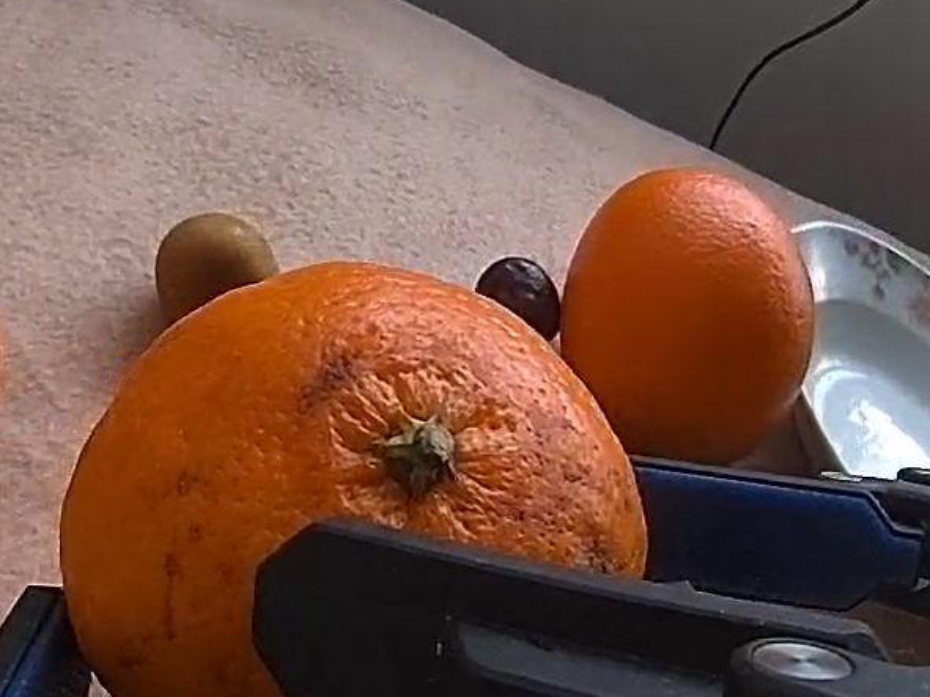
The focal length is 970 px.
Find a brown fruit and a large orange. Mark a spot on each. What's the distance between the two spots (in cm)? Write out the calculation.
Brown fruit: pixel (216, 255), depth ≈ 19.8 cm
Large orange: pixel (688, 298), depth ≈ 20.9 cm
Offset in the image plane ≈ 10.4 cm
Depth offset = 20.9 − 19.8 = 1.1 cm
Distance = √(offset in the image plane² + depth offset²) = √(10.4² + 1.1²) = 10.5 cm
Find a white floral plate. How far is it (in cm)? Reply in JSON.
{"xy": [907, 383], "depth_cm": 32.1}
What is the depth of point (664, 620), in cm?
7.0
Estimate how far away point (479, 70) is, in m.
0.34
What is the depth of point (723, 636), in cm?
6.7
